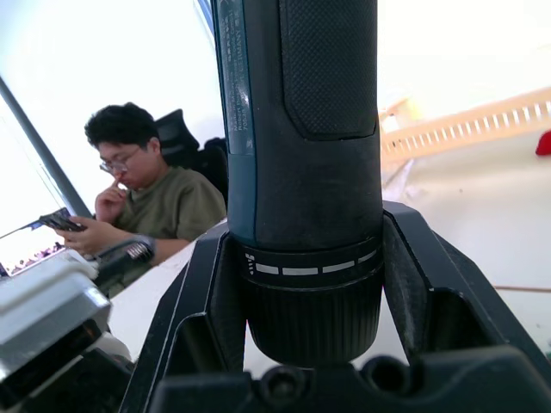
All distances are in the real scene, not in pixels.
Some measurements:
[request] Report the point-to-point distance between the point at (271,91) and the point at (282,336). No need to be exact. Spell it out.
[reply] Two inches.
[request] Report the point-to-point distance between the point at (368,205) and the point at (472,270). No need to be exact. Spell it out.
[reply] One inch.
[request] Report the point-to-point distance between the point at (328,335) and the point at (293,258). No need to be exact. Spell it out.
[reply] One inch.
